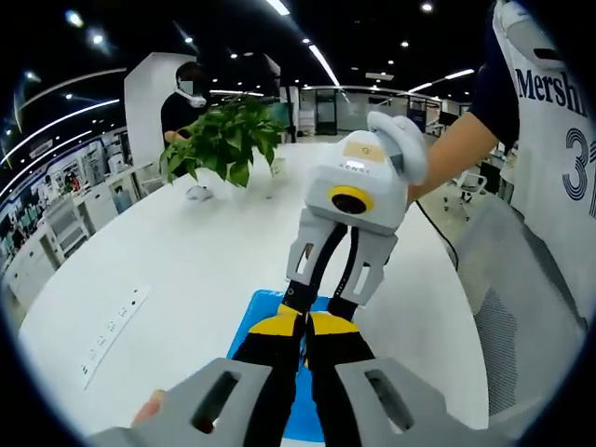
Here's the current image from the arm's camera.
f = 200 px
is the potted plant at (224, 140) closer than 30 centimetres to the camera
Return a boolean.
False
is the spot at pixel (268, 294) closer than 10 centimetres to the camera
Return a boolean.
False
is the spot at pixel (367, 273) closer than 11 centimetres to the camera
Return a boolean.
False
